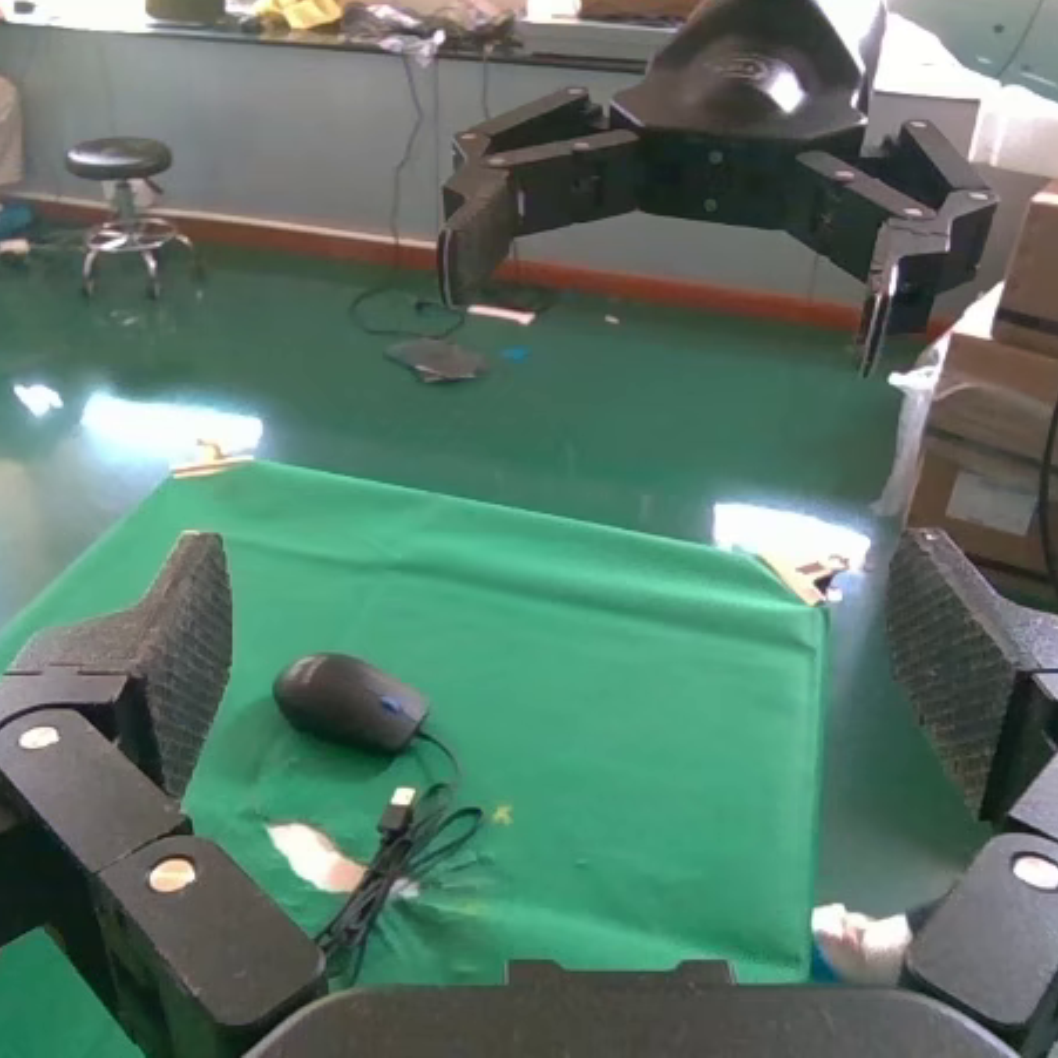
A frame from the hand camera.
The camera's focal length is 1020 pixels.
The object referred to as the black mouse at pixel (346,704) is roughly 10.2 centimeters long.
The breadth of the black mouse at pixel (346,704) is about 5.7 centimeters.
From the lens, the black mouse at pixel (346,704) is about 67.3 centimeters away.
